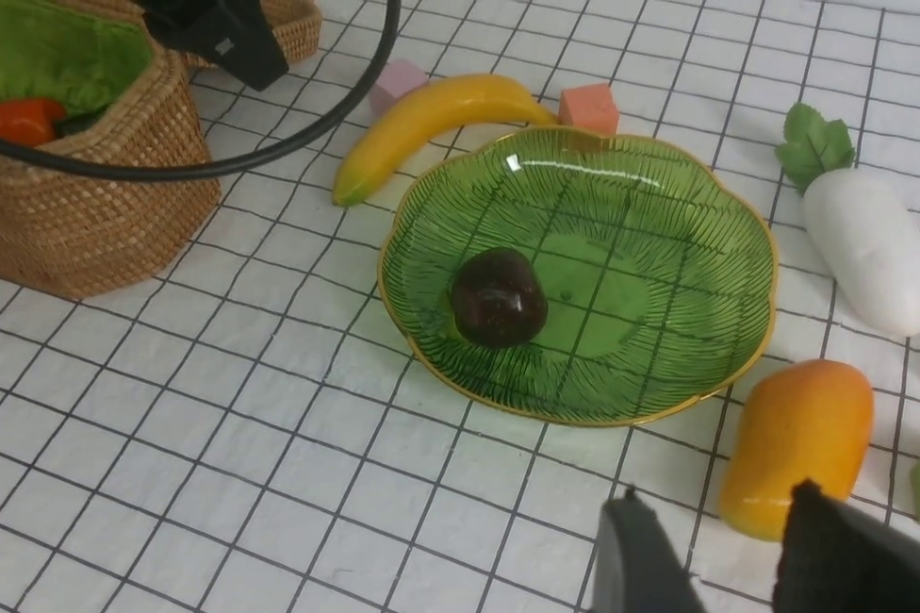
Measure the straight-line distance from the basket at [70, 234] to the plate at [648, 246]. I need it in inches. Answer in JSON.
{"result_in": 15.4}
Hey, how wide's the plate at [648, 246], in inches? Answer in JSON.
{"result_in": 9.8}
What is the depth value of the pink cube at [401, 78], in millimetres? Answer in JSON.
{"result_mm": 678}
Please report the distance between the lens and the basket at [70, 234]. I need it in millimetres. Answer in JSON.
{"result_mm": 558}
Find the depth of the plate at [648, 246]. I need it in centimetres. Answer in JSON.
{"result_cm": 60.0}
